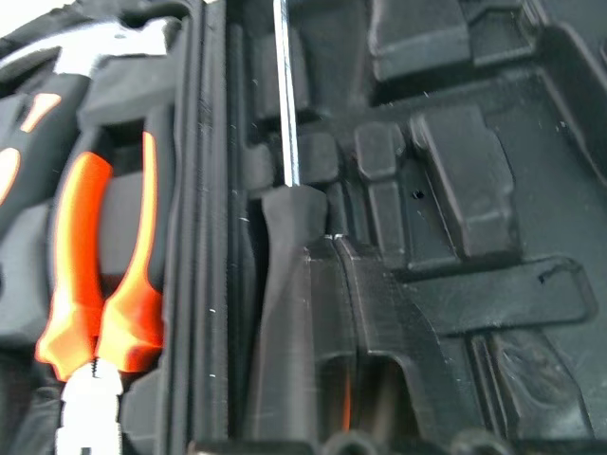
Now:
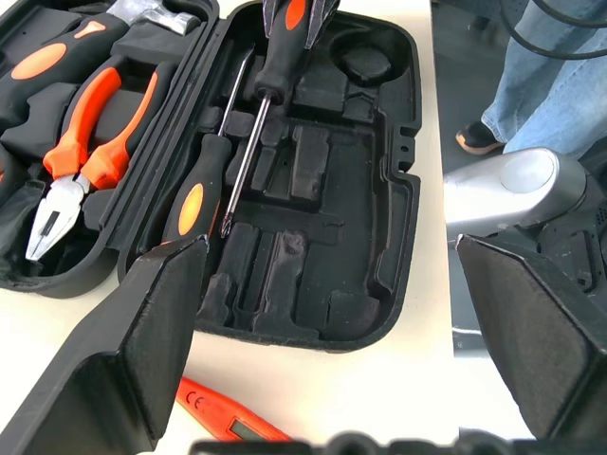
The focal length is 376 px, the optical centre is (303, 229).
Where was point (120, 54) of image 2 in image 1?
[92, 125]
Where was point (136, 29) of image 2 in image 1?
[100, 79]
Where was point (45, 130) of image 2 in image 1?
[28, 298]
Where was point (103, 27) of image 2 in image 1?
[57, 96]
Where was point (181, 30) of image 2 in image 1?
[160, 48]
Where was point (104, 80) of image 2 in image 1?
[84, 176]
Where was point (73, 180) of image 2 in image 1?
[93, 375]
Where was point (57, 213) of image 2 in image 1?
[88, 450]
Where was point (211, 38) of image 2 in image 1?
[206, 38]
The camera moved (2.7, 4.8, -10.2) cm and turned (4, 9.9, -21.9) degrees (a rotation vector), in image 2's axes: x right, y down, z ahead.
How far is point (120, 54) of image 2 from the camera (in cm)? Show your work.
In image 1: (92, 125)
Lens distortion: small
Without the rotation = (92, 125) rotated by (-4, -9.9, 21.9) degrees = (62, 53)
Disparity in x = 62 - 120 = -58 px
Pixels from centre = 62 - 303 = -241 px
Depth = (focal length × move right - pixels from centre × move ahead) / disparity = (376 × 2.7 - (-241) × (-10.2)) / (-58) = (1015.2 - 2458.2) / (-58) = -1443 / (-58) = 24.9 cm
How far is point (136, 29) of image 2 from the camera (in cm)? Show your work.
In image 1: (100, 79)
Lens distortion: small
Without the rotation = (100, 79) rotated by (-4, -9.9, 21.9) degrees = (92, 14)
Disparity in x = 92 - 136 = -44 px
Pixels from centre = 92 - 303 = -211 px
Depth = (focal length × move right - pixels from centre × move ahead) / disparity = (376 × 2.7 - (-211) × (-10.2)) / (-44) = (1015.2 - 2152.2) / (-44) = -1137 / (-44) = 25.8 cm
